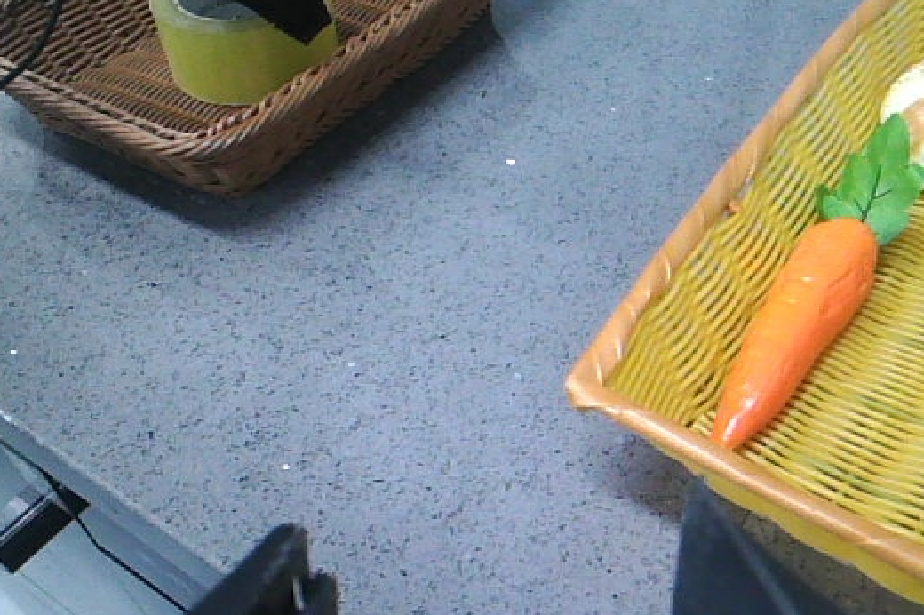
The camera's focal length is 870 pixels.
Right or left: which way to slide the gripper toward the toy carrot near (x=825, y=283)? Return JSON.
Answer: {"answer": "right"}
sideways offset the yellow basket near (x=907, y=464) vs gripper
(in millimeters) Return JSON. Count right as positive.
Answer: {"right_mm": 170}
Robot, how far forward along the gripper's pointing direction is the yellow basket near (x=907, y=464) from your fingertips in millimeters? Return JSON.
Answer: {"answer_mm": 224}
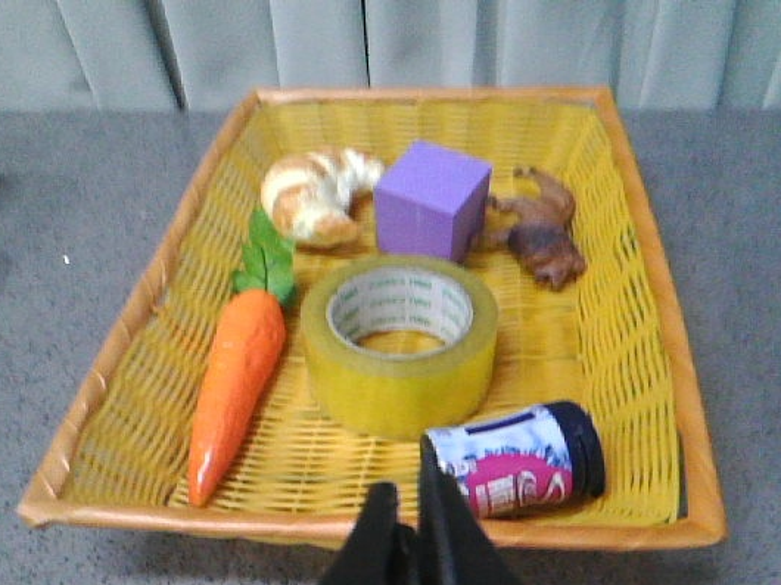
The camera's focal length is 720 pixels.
Right or left: which way to slide the gripper toward the purple foam block near (x=429, y=198)? Return JSON.
Answer: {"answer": "right"}
sideways offset the croissant near (x=308, y=190) vs gripper
(in millimeters) Return JSON. Positive means right.
Answer: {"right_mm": -69}
Robot, how far forward along the gripper's pointing direction is the toy carrot near (x=249, y=338) from your fingertips in millimeters? Return JSON.
Answer: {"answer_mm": 289}
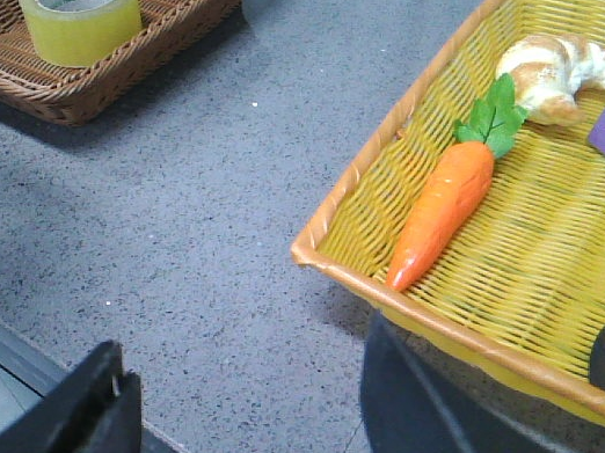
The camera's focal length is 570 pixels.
Right or left: which way to slide the gripper toward the yellow basket near (x=512, y=301)? Return JSON.
Answer: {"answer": "right"}
sideways offset the purple foam block near (x=600, y=131) vs gripper
(in millimeters) Return JSON. Use signs: + is right.
Answer: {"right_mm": 272}
Robot, how far forward along the gripper's pointing direction is the toy carrot near (x=456, y=188) from your fingertips in millimeters? Return JSON.
Answer: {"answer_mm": 274}
